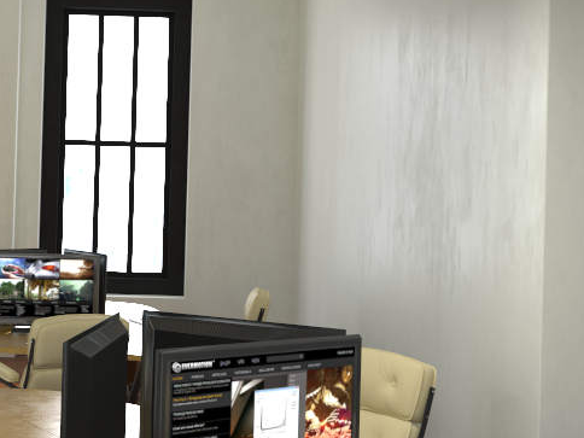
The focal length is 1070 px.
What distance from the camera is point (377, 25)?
26.3 feet

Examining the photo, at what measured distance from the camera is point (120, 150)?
18960mm

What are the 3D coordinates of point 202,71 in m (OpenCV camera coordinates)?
(-0.98, -1.59, 11.47)

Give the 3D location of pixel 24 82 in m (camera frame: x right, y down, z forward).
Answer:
(-2.86, -1.46, 11.18)

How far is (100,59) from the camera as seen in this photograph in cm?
1161

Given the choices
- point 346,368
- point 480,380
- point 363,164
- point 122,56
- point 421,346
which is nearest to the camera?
point 346,368

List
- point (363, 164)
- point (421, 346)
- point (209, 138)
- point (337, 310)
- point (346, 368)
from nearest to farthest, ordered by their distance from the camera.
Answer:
point (346, 368) → point (421, 346) → point (363, 164) → point (337, 310) → point (209, 138)

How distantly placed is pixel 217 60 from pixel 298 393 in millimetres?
8587

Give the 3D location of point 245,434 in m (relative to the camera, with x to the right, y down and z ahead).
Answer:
(-0.14, 0.62, 3.11)

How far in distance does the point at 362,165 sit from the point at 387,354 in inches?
136

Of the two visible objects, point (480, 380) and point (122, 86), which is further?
point (122, 86)

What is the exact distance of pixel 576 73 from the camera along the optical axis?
484cm

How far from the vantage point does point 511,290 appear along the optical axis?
5197 mm

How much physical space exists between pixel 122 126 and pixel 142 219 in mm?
1718

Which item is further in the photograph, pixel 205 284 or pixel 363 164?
pixel 205 284

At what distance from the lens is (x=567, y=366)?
4.85 m

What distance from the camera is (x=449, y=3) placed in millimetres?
6254

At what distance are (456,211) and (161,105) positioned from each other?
45.2 feet

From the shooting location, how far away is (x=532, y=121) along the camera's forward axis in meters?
4.97

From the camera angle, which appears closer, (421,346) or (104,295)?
(421,346)

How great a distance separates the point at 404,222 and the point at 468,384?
5.24 feet

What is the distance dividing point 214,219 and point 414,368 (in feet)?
22.2

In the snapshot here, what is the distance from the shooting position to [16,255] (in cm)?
734
